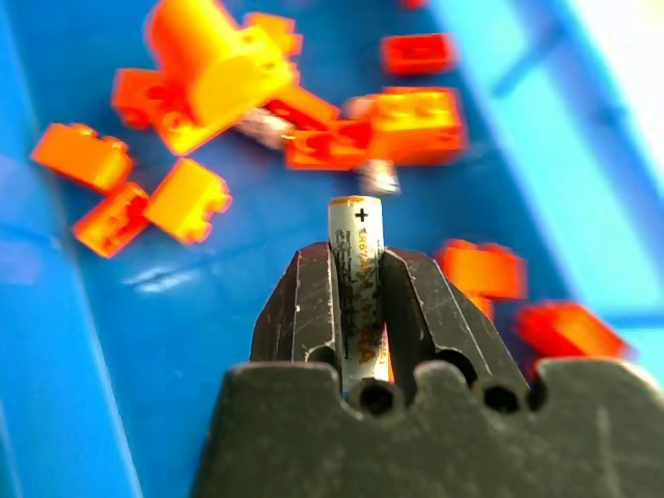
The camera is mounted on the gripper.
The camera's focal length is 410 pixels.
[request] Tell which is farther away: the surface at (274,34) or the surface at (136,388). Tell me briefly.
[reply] Probably the surface at (274,34).
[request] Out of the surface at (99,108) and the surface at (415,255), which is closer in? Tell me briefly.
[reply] The surface at (415,255) is nearer.
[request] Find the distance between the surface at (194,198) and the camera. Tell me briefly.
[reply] 16.2 cm or so.
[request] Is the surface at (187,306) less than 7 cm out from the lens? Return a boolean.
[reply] false
